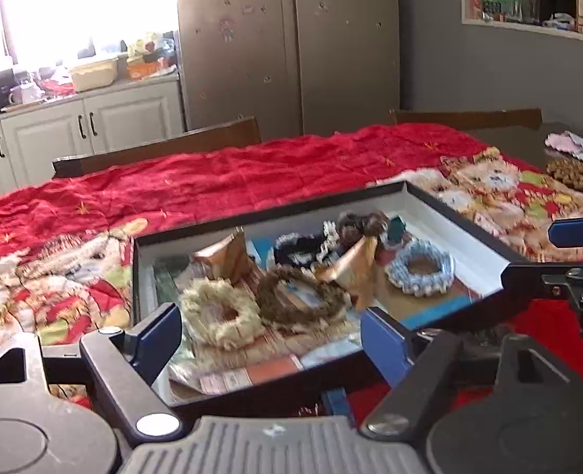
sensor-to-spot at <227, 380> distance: 26.3 cm
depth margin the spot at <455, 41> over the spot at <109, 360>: 121.3 cm
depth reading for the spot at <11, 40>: 165.0 cm
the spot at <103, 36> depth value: 182.0 cm
